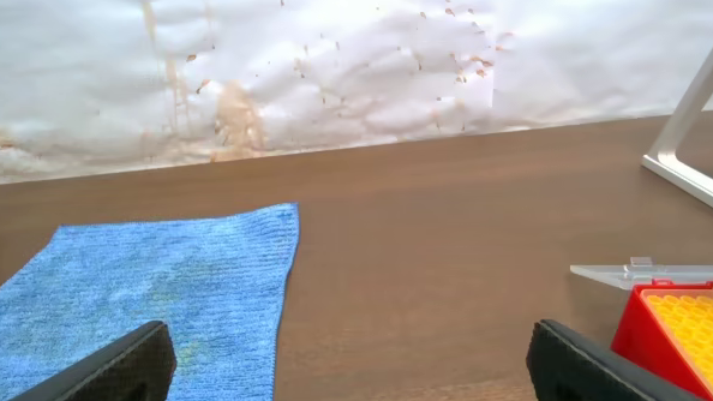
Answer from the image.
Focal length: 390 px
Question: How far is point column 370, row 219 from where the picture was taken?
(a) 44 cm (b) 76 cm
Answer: a

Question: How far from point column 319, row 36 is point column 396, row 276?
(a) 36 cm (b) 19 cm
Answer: a

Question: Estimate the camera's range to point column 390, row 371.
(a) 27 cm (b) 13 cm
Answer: a

